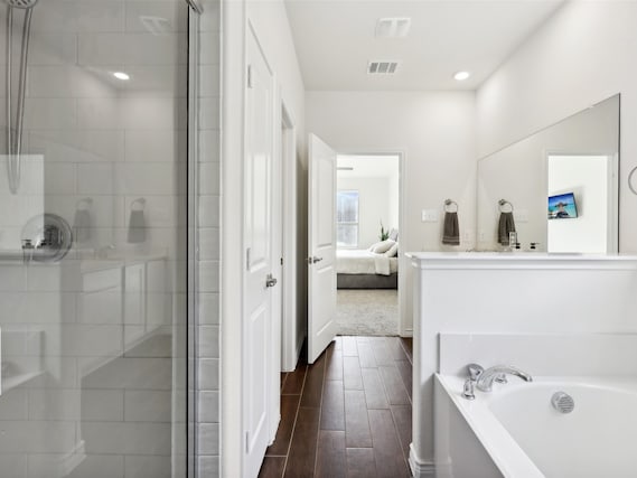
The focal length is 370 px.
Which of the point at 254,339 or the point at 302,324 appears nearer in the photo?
the point at 254,339

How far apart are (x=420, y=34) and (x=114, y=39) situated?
259cm

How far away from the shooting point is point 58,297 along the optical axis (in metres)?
0.73

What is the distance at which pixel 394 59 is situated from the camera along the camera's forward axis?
10.7 ft

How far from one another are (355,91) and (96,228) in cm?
358

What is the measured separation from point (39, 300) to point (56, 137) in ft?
1.02

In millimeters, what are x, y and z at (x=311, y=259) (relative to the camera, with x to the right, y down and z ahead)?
(-53, 170, 3111)

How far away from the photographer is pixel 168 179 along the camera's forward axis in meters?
1.17

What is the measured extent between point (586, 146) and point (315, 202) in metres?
1.95

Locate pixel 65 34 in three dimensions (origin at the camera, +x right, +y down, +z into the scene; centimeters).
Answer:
(-50, -41, 75)

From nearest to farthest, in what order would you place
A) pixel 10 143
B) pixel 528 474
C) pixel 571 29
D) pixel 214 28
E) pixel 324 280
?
pixel 10 143 < pixel 528 474 < pixel 214 28 < pixel 571 29 < pixel 324 280

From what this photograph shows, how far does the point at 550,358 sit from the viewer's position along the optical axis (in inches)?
61.6

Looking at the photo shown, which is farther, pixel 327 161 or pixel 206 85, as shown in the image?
pixel 327 161

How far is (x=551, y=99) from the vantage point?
102 inches

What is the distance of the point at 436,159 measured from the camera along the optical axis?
13.0 feet

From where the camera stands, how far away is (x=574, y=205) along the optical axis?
2237mm

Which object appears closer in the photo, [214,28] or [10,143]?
[10,143]

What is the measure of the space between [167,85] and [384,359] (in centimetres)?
273

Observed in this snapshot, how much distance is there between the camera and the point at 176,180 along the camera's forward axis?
121 centimetres

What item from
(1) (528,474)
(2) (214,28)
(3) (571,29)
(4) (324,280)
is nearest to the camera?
(1) (528,474)

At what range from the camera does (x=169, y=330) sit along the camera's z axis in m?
1.20

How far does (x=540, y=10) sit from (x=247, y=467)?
3304 mm

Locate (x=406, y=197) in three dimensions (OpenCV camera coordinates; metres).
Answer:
(0.96, -0.45, 3.94)
